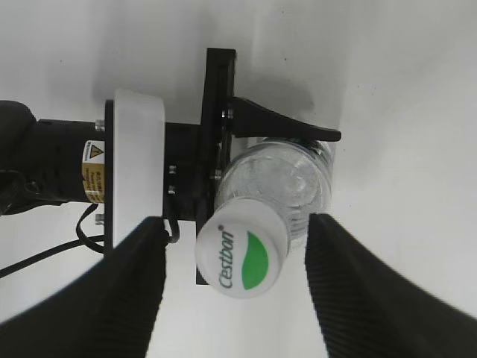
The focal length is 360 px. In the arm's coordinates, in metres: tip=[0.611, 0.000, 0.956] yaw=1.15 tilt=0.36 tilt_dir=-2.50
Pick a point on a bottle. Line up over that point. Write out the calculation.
Bottle: at (277, 183)
Spot straight below the gripper: (236, 241)
Error right in the image ≈ 0.003 m
Error up in the image ≈ 0.005 m
Image right, in the arm's axes = (cos(yaw), sin(yaw)) = (cos(1.15), sin(1.15)) = (0.408, 0.913)
Image up, in the arm's axes = (-sin(yaw), cos(yaw)) = (-0.913, 0.408)
Move = error right · image right + error up · image up = 0.003 · (0.408, 0.913) + 0.005 · (-0.913, 0.408) = (-0.003, 0.005) m
Target = tip + move = (0.611, 0.000) + (-0.003, 0.005) = (0.608, 0.005) m
Length of the move = √((-0.003)² + 0.005²) = 0.006 m
Lined up already (within 0.02 m)? 0.006 < 0.02, so yes
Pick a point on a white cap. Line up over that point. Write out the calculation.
White cap: at (242, 242)
Spot straight below the gripper: (236, 241)
Error right in the image ≈ 0.004 m
Error up in the image ≈ 0.004 m
Image right, in the arm's axes = (cos(yaw), sin(yaw)) = (cos(1.15), sin(1.15)) = (0.408, 0.913)
Image up, in the arm's axes = (-sin(yaw), cos(yaw)) = (-0.913, 0.408)
Move = error right · image right + error up · image up = 0.004 · (0.408, 0.913) + 0.004 · (-0.913, 0.408) = (-0.002, 0.005) m
Target = tip + move = (0.611, 0.000) + (-0.002, 0.005) = (0.609, 0.005) m
Length of the move = √((-0.002)² + 0.005²) = 0.005 m
Lined up already (within 0.02 m)? 0.005 < 0.02, so yes
